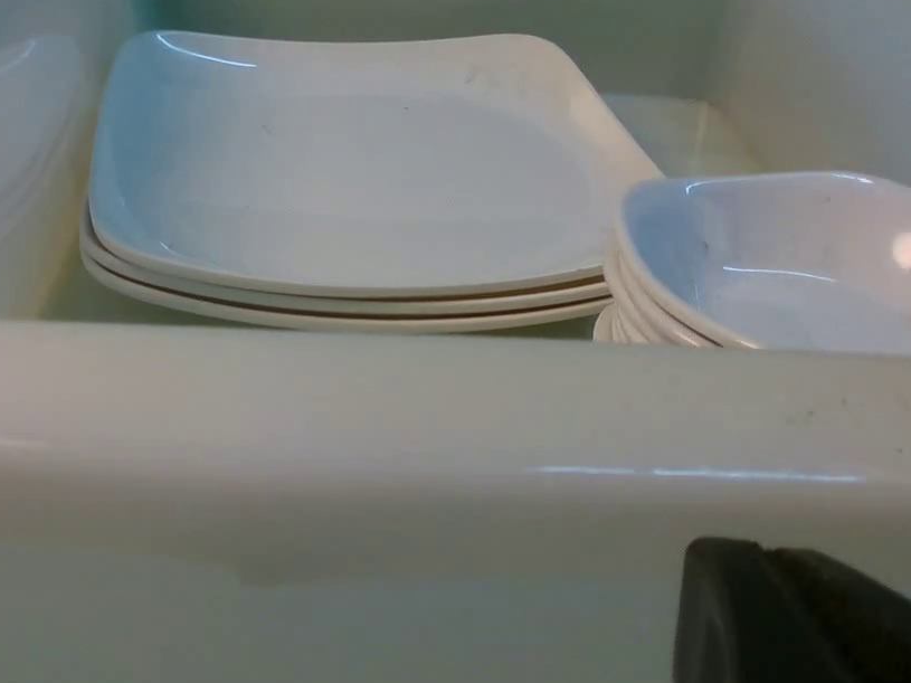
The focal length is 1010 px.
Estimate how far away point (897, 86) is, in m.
0.401
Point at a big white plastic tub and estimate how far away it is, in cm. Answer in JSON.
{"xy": [142, 522], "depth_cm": 12.9}
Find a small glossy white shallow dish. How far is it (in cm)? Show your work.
Position in the image: (321, 170)
Endpoints: (93, 163), (656, 169)
Span in the image = sqrt((656 - 93)^2 + (169 - 163)^2) = 563 px
Physical span: about 23.3 cm
Distance = focal length * physical span / span in the image = 1010 * 23.3 / 563 = 41.8 cm
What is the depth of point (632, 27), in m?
0.562
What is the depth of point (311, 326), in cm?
35.3
